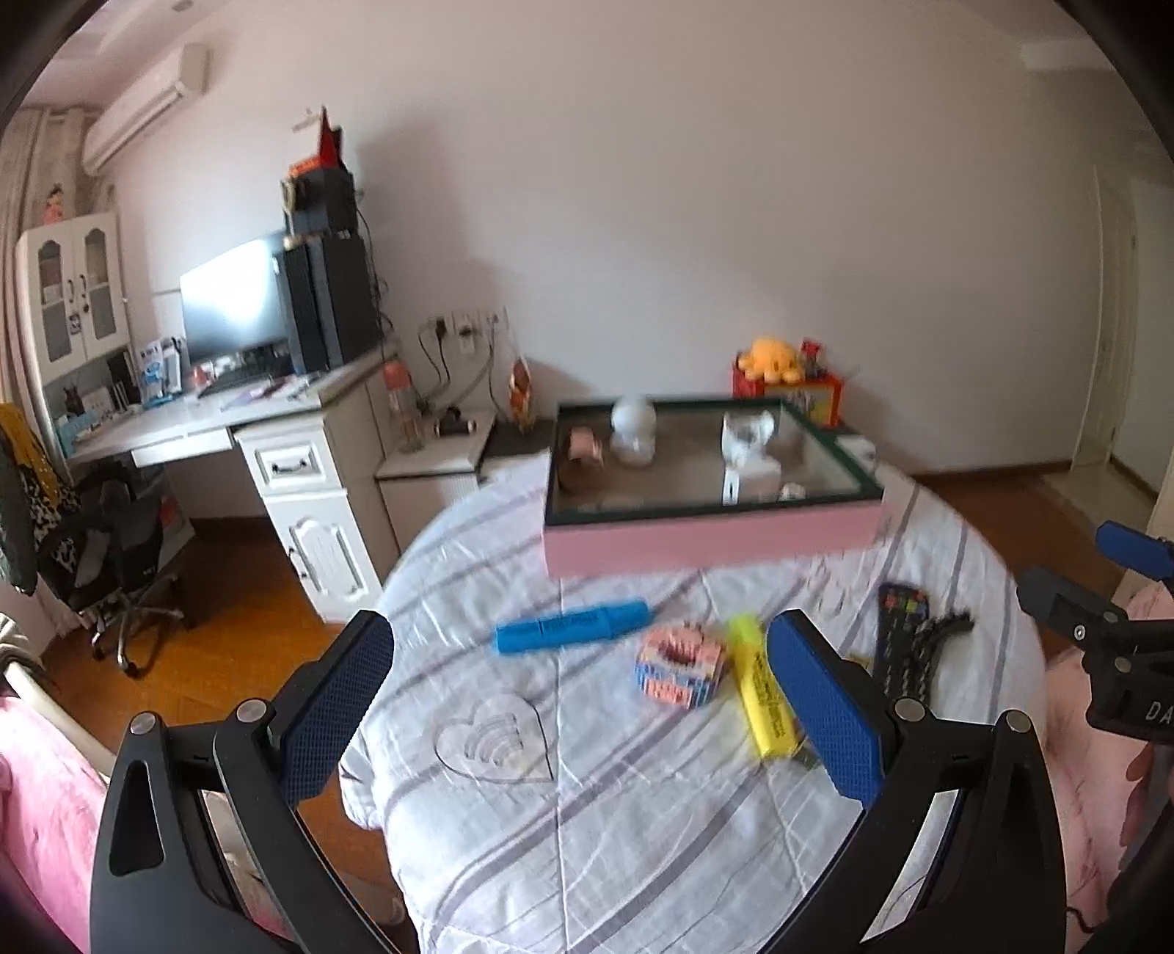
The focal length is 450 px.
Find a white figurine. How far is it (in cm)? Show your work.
Position in the image: (633, 419)
Endpoints: (632, 466), (634, 397)
Apparent size = sqrt((634 - 632)^2 + (466 - 397)^2) = 69 px
Physical size: about 7.3 cm
Distance = focal length * physical size / apparent size = 450 * 7.3 / 69 = 47.6 cm
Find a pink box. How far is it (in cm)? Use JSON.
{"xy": [646, 521], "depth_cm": 31.9}
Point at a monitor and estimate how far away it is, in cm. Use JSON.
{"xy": [230, 296], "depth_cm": 109.0}
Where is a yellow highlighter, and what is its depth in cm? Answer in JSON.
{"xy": [776, 733], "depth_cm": 19.7}
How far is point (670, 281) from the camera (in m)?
1.290
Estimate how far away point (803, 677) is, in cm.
8.6
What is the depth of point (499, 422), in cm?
146.9
